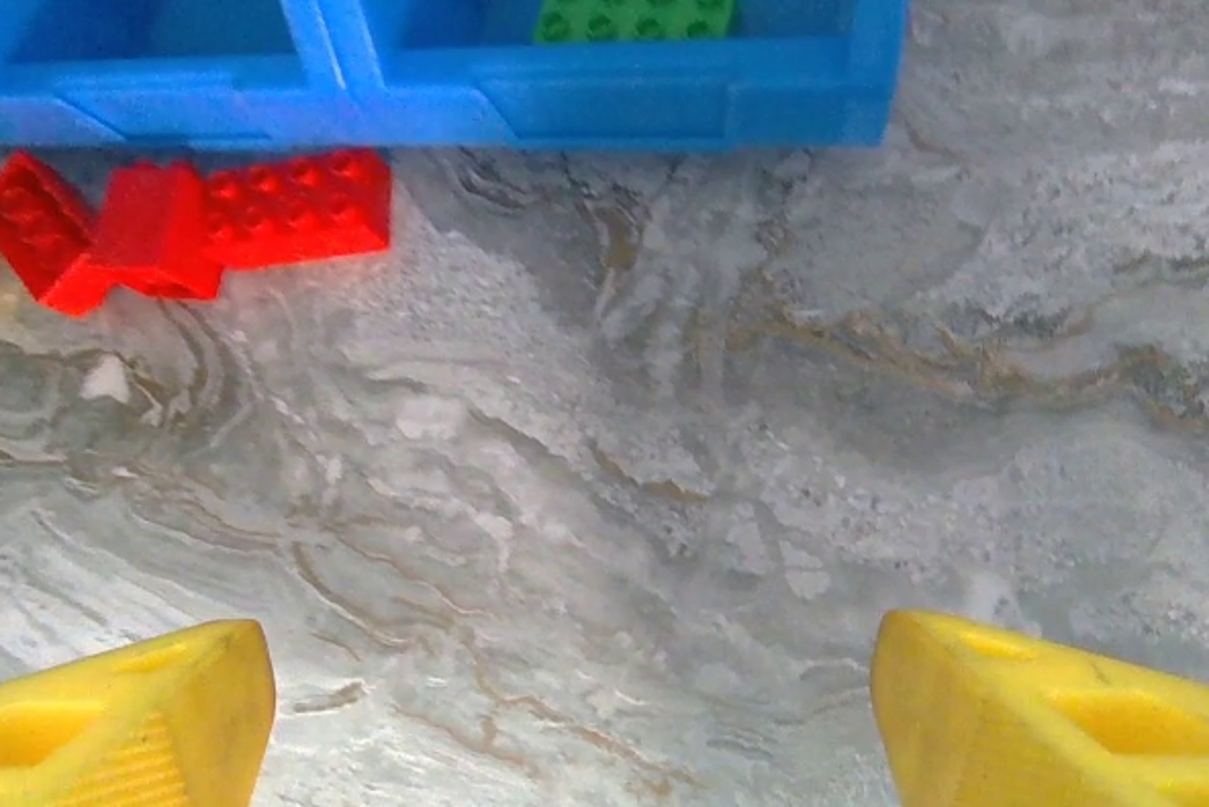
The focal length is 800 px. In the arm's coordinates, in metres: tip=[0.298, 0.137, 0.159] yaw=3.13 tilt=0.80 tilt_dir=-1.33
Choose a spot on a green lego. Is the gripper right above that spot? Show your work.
Green lego: pixel (591, 7)
Going straight down, the gripper lands at: (700, 634)
Error right in the picture ≈ -0.018 m
Error up in the picture ≈ 0.195 m
Picture right, in the arm's axes = (cos(yaw), sin(yaw)) = (cos(3.13), sin(3.13)) = (-1.000, 0.012)
Picture up, in the arm's axes = (-sin(yaw), cos(yaw)) = (-0.012, -1.000)
Move = error right × picture right + error up × picture up = -0.018 × (-1.000, 0.012) + 0.195 × (-0.012, -1.000) = (0.016, -0.195) m
Target = tip + move = (0.298, 0.137) + (0.016, -0.195) = (0.314, -0.058) m
Length of the move = √(0.016² + (-0.195)²) = 0.196 m
Lined up (within 0.02 m)? 0.196 ≥ 0.02, so no
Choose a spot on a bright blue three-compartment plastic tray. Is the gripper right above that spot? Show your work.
Bright blue three-compartment plastic tray: pixel (97, 5)
Going straight down, the gripper lands at: (700, 634)
Error right in the picture ≈ -0.214 m
Error up in the picture ≈ 0.237 m
Picture right, in the arm's axes = (cos(yaw), sin(yaw)) = (cos(3.13), sin(3.13)) = (-1.000, 0.012)
Picture up, in the arm's axes = (-sin(yaw), cos(yaw)) = (-0.012, -1.000)
Move = error right × picture right + error up × picture up = -0.214 × (-1.000, 0.012) + 0.237 × (-0.012, -1.000) = (0.211, -0.240) m
Target = tip + move = (0.298, 0.137) + (0.211, -0.240) = (0.509, -0.103) m
Length of the move = √(0.211² + (-0.240)²) = 0.320 m
Lined up (within 0.02 m)? 0.320 ≥ 0.02, so no
